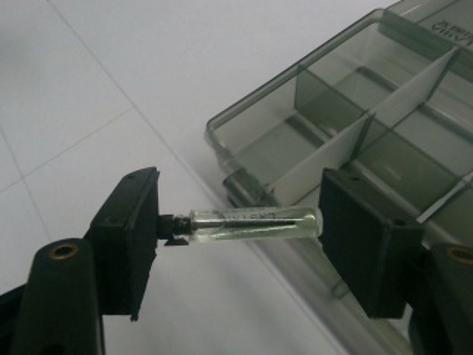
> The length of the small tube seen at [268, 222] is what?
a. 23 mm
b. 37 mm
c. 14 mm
b.
